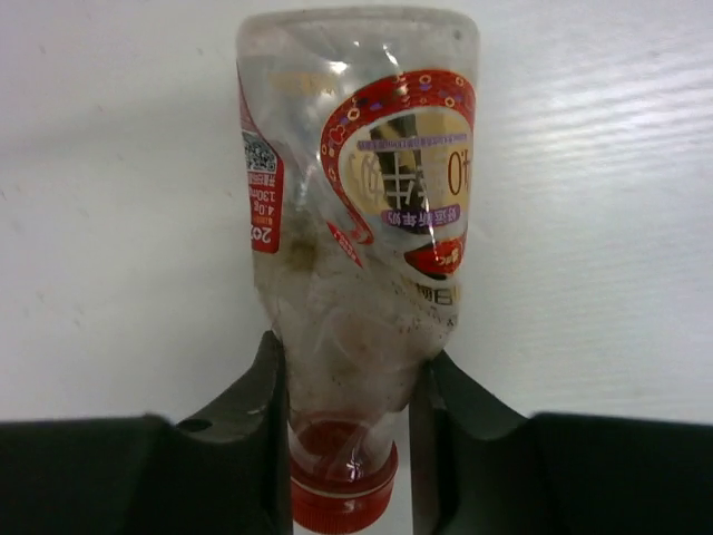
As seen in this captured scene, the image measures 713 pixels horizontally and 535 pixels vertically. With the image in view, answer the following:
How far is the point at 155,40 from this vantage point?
0.486 ft

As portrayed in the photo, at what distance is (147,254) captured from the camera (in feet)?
0.562

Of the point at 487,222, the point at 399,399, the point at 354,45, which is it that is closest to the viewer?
the point at 354,45

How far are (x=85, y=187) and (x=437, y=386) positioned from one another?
0.506 feet

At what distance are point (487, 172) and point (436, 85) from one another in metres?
0.049

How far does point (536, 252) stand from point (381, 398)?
69 mm

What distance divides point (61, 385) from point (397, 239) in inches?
7.26

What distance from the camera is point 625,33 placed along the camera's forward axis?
0.396 feet

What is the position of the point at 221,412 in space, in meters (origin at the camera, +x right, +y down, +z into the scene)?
(-0.027, 0.028, 0.085)

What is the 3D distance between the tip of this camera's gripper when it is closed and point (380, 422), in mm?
33

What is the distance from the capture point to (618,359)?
14.5cm

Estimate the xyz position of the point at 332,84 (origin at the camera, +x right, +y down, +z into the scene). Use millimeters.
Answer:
(-7, -42, 98)

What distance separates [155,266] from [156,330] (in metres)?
0.028

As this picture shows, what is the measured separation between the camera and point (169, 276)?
6.76 inches

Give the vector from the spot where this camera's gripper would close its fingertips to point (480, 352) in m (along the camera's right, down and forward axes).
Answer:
(0.044, 0.006, 0.005)

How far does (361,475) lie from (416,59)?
11.1cm

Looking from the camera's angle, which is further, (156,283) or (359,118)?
(156,283)

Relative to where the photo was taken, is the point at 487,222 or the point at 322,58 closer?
the point at 322,58

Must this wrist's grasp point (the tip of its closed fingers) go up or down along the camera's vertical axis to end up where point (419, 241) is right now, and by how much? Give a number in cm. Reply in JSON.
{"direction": "up", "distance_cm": 3.0}

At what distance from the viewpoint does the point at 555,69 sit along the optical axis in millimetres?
126

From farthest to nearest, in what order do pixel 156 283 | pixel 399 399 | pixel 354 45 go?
1. pixel 156 283
2. pixel 399 399
3. pixel 354 45

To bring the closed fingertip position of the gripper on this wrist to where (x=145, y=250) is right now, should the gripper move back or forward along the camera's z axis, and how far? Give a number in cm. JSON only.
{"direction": "forward", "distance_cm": 2.2}

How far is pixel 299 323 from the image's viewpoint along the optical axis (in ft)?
0.377

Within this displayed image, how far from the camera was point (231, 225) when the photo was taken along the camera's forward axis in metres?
0.161

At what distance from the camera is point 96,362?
191 millimetres

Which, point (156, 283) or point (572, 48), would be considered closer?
point (572, 48)

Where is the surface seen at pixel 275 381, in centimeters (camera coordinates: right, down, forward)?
(-2.0, 2.6, 10.3)
